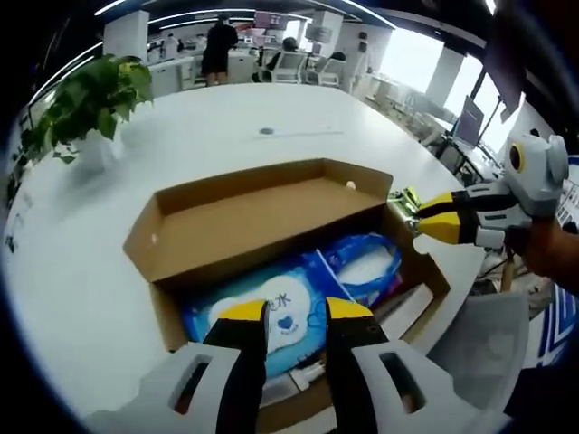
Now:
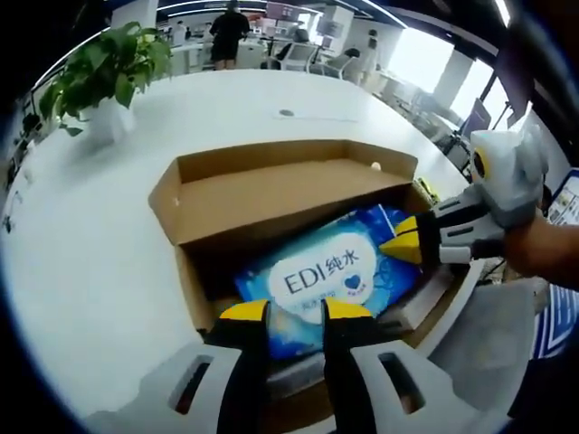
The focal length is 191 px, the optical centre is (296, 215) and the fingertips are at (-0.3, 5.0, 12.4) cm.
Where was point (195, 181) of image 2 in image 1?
[175, 213]
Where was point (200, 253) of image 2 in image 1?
[173, 287]
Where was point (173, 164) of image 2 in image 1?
[150, 201]
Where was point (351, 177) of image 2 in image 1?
[325, 200]
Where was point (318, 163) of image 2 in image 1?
[294, 185]
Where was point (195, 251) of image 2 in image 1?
[168, 286]
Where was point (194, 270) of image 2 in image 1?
[169, 302]
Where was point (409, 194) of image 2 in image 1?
[384, 215]
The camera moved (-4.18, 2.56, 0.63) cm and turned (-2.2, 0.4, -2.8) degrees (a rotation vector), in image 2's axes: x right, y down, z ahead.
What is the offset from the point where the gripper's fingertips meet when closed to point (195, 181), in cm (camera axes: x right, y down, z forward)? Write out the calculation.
In image 1: (175, 213)
Lens distortion: too large to triangulate
Estimated depth ≈ 23.5 cm
Right of the camera ≈ -14.0 cm
Down from the camera ≈ -4.7 cm
From the fingertips = (right, down, depth) − fingertips = (-14.0, -4.7, 23.5) − (-0.3, 5.0, 12.4) = (-13.7, -9.7, 11.1) cm
Between the fingers? no
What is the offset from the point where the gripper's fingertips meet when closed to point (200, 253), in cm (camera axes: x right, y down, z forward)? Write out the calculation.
In image 1: (173, 287)
Lens distortion: too large to triangulate
Estimated depth ≈ 13.6 cm
Right of the camera ≈ -7.7 cm
Down from the camera ≈ 3.1 cm
From the fingertips = (right, down, depth) − fingertips = (-7.7, 3.1, 13.6) − (-0.3, 5.0, 12.4) = (-7.4, -1.9, 1.2) cm
Between the fingers? no
